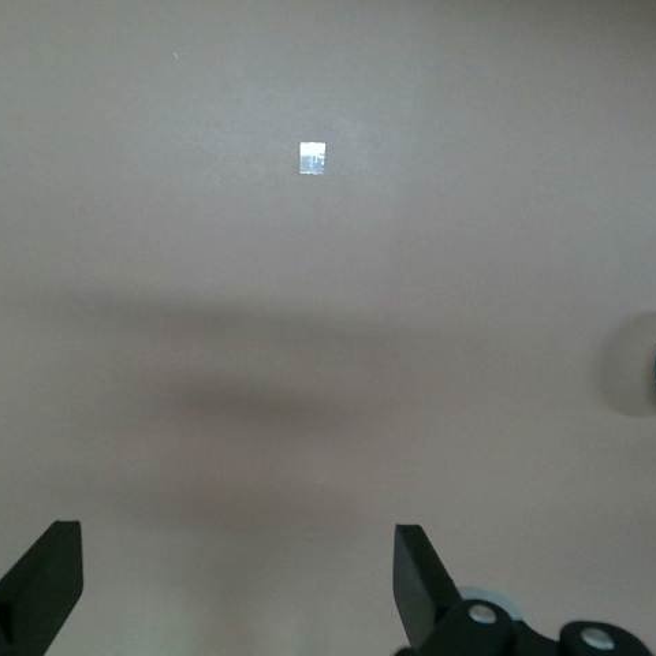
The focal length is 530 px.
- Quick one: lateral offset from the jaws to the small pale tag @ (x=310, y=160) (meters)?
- 0.046 meters to the right
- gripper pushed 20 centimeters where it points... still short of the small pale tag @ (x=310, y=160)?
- yes
